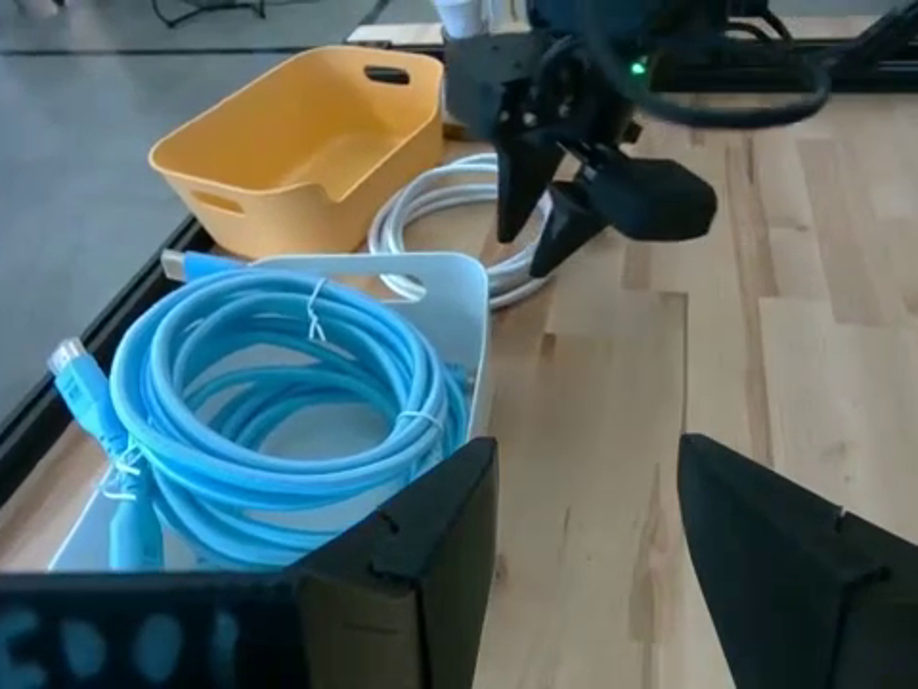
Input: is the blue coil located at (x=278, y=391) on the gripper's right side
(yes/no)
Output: no
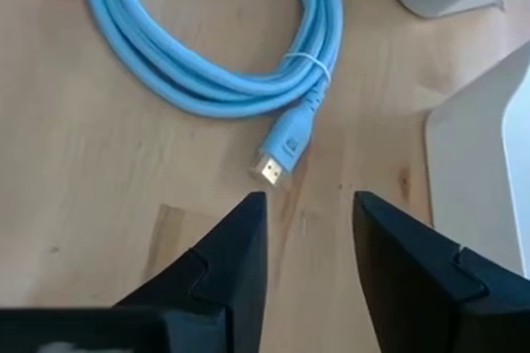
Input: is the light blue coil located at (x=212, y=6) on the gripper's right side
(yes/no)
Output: no
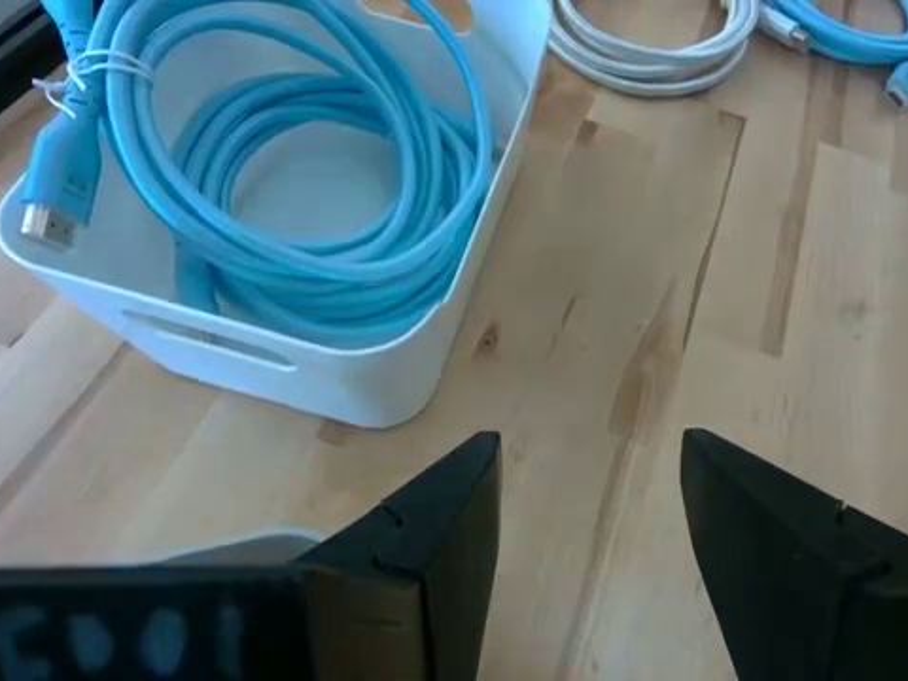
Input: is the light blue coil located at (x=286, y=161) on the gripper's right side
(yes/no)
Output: no
